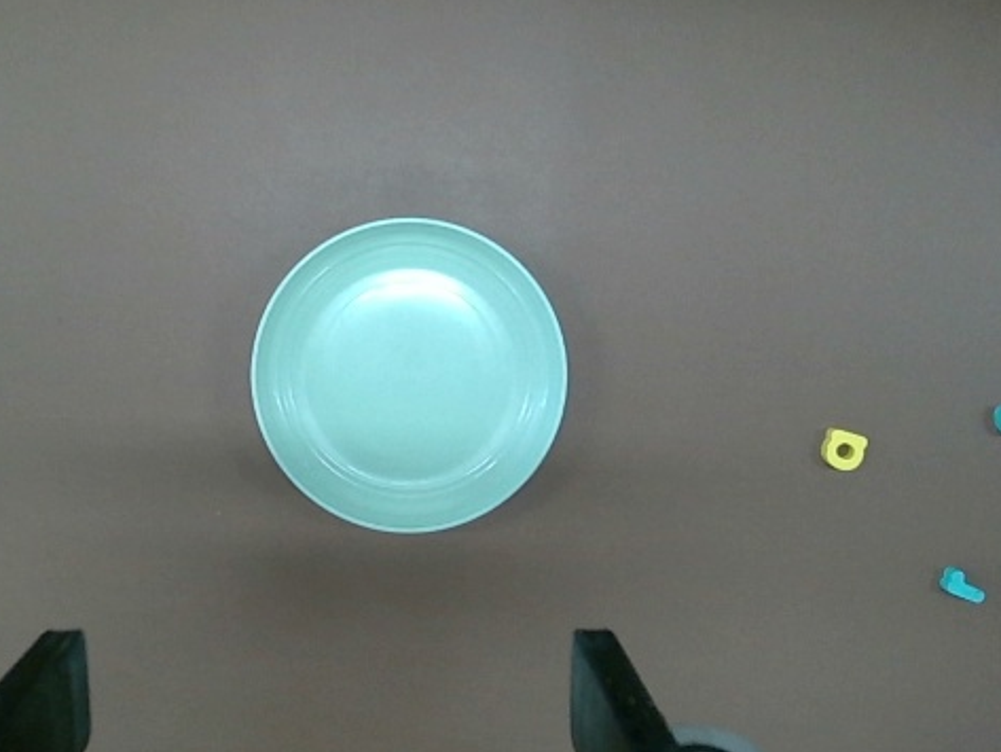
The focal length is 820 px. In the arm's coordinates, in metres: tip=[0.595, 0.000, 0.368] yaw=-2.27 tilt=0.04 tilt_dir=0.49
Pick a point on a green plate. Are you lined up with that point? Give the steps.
Green plate: at (407, 369)
Spot straight below the gripper: (388, 390)
Gap right in the picture ≈ 0.012 m
Gap up in the picture ≈ 0.013 m
Picture right, in the arm's axes = (cos(yaw), sin(yaw)) = (cos(-2.27), sin(-2.27)) = (-0.644, -0.765)
Picture up, in the arm's axes = (-sin(yaw), cos(yaw)) = (0.765, -0.644)
Move = gap right × picture right + gap up × picture up = 0.012 × (-0.644, -0.765) + 0.013 × (0.765, -0.644) = (0.002, -0.018) m
Goal = tip + move = (0.595, 0.000) + (0.002, -0.018) = (0.597, -0.018) m
Distance to move = √(0.002² + (-0.018)²) = 0.018 m
Lined up (within 0.02 m)? 0.018 < 0.02, so yes
